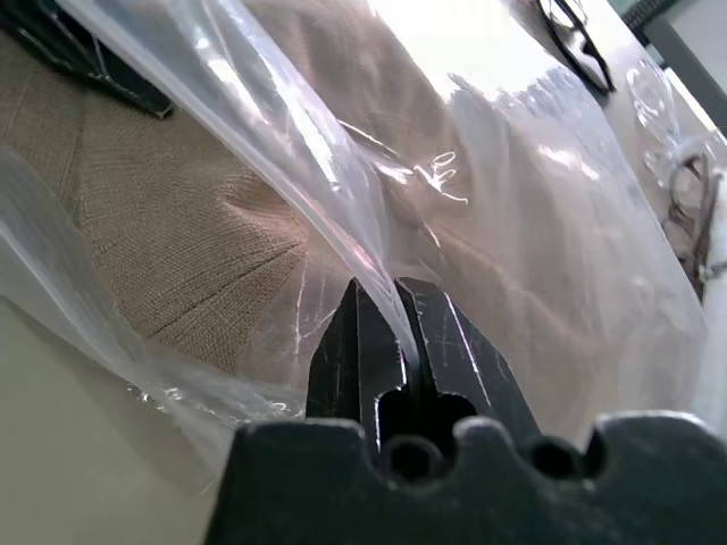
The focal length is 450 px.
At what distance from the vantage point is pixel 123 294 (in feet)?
0.426

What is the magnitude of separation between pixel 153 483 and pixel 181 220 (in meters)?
0.078

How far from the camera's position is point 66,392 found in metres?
0.117

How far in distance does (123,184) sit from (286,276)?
61 millimetres

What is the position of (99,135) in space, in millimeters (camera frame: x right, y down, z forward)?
(-87, -45, 149)

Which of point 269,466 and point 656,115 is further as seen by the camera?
point 656,115

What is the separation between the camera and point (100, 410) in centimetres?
11.9

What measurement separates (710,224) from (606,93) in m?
0.158

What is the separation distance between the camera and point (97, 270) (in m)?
0.130

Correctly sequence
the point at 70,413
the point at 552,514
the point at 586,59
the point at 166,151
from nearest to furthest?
the point at 552,514, the point at 70,413, the point at 166,151, the point at 586,59

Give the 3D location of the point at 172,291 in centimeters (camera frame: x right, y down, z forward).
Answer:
(-5.6, 0.6, 13.3)

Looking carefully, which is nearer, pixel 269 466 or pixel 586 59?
pixel 269 466

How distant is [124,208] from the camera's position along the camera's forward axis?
141 millimetres

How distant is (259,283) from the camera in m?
0.142

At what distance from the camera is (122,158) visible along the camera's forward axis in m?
0.149

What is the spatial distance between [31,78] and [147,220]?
6.2cm

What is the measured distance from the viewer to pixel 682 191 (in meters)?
0.372
